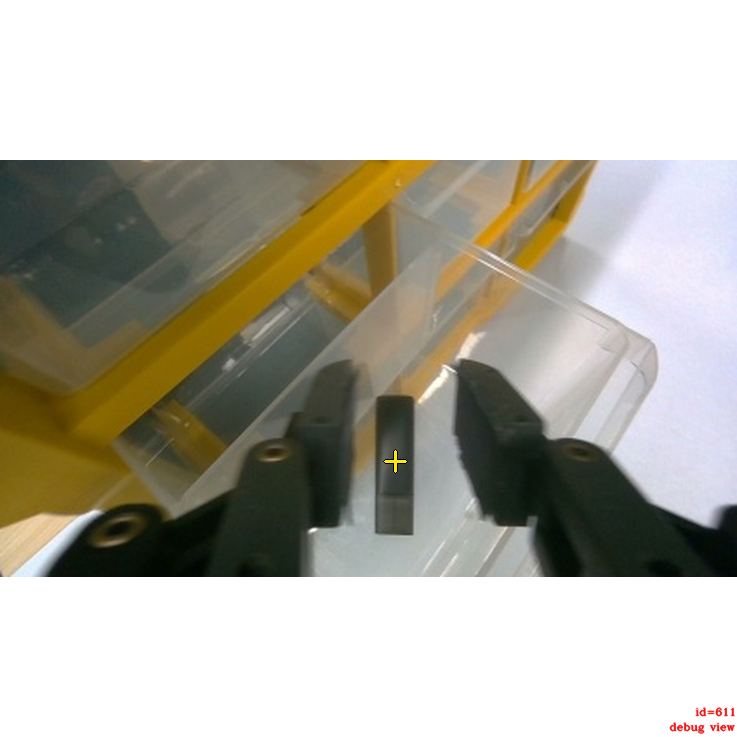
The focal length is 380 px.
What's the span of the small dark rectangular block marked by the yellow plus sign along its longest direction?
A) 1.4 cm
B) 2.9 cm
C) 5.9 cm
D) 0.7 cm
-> C
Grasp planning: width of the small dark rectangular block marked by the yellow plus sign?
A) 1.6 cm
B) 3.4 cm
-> A
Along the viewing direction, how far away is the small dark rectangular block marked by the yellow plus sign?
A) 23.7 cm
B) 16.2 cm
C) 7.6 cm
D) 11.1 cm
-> B
